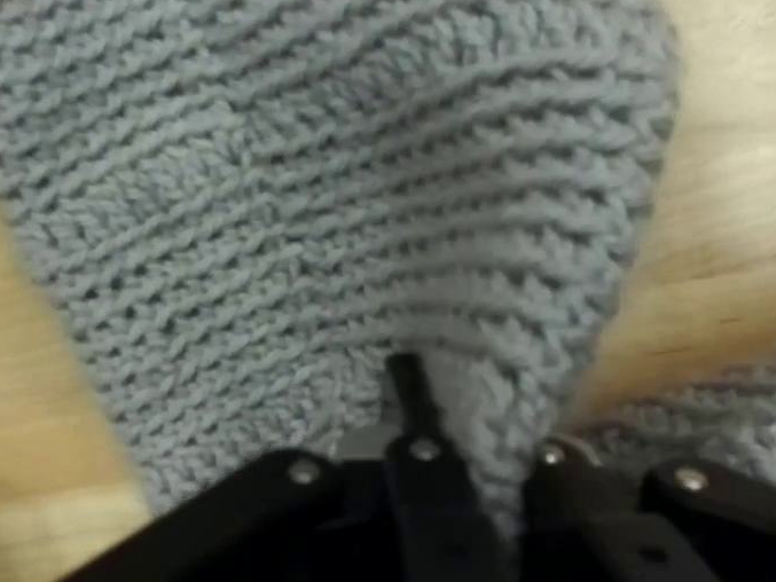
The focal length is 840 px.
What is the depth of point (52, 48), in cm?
17.0
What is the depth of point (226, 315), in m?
0.178
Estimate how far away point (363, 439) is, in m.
0.164
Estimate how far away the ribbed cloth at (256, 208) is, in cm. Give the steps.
Physical span ≈ 12.7 cm
Endpoints: (3, 212), (650, 204)
Span in the image = √((650 - 3)² + (212 - 204)²) = 647 px
Depth = focal length · physical span / span in the image = 840 · 12.7 / 647 = 16.5 cm
